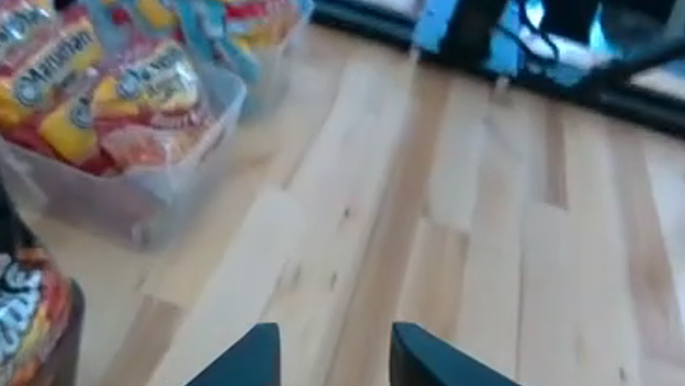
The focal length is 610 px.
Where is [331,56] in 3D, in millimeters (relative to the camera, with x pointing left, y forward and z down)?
(16, 735, -160)

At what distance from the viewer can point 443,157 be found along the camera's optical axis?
0.616m

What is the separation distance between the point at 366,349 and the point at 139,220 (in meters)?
0.182

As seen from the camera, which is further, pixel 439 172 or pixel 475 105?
pixel 475 105

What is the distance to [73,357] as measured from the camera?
0.280 meters

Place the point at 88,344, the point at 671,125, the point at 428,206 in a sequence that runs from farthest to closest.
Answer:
the point at 671,125 > the point at 428,206 > the point at 88,344

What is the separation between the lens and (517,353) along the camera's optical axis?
432 mm

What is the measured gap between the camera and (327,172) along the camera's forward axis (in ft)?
1.803

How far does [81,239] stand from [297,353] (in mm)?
175

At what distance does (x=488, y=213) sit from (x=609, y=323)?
0.136 meters

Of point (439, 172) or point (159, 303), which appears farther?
point (439, 172)

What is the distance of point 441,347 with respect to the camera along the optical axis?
95 millimetres

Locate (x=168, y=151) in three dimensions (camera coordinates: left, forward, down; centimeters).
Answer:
(11.8, 40.4, -2.8)

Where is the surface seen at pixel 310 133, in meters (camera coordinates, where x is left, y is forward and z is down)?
(0.033, 0.593, -0.057)

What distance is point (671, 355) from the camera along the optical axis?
46.9 cm

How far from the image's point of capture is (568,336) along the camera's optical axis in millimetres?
458

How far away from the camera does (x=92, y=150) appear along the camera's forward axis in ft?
1.314

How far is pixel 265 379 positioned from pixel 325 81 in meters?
0.623

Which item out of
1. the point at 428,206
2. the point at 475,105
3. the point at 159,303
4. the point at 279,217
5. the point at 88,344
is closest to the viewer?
the point at 88,344

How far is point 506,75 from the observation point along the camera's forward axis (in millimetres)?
786

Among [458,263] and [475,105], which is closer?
[458,263]

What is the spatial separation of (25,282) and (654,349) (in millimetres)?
440

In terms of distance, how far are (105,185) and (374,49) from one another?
1.542 feet
